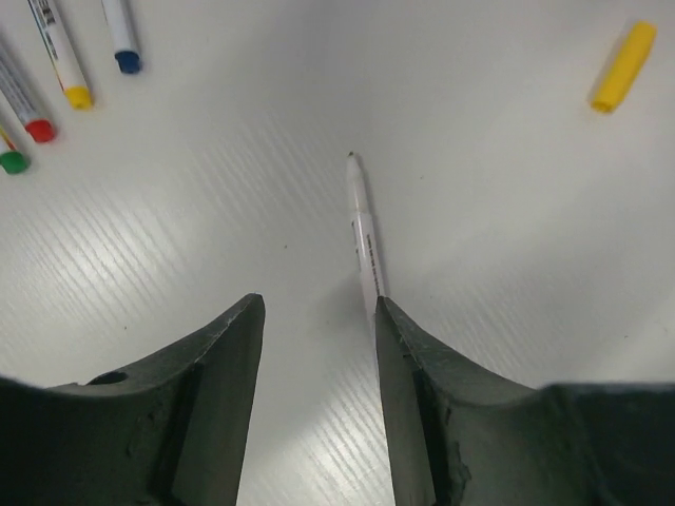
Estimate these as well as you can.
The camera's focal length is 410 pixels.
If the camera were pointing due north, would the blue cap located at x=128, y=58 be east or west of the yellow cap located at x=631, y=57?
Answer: West
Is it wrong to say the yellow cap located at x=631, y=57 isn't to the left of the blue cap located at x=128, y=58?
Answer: No
